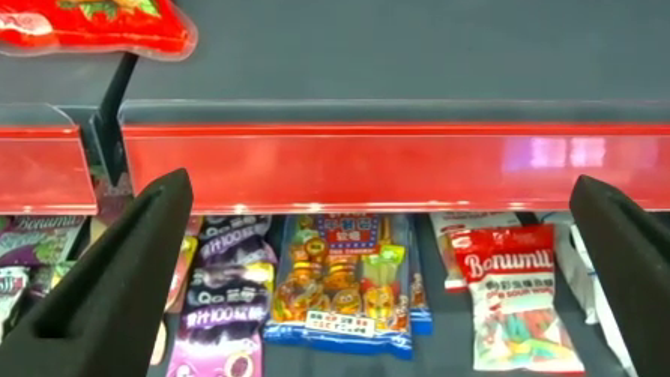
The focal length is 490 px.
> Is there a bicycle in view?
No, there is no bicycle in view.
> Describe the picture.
Two dark gripper fingers reach toward shelves with a red front edge, with colourful bags of sweets on the shelf below and part of a red packet above.
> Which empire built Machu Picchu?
The Inca Empire
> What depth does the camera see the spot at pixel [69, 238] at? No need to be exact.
Looks like 25 inches.
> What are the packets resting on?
They are on dark grey shelves, like those in a shop.
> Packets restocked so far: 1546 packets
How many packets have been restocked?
1546 packets
